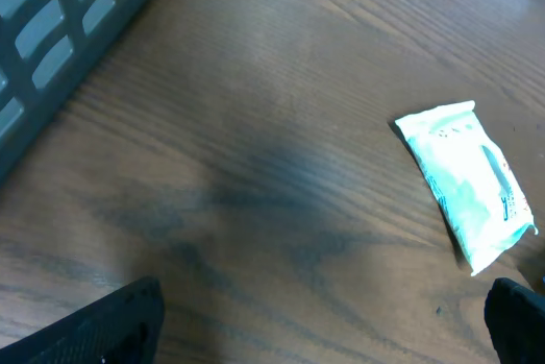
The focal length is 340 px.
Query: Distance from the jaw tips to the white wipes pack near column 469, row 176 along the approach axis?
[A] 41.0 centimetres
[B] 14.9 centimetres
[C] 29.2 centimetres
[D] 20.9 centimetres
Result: [B] 14.9 centimetres
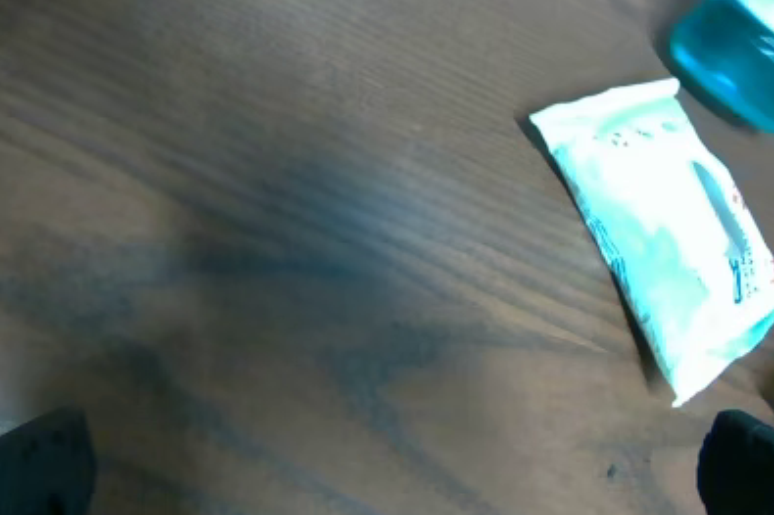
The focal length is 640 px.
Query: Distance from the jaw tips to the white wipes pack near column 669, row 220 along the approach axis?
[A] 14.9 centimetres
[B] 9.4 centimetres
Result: [A] 14.9 centimetres
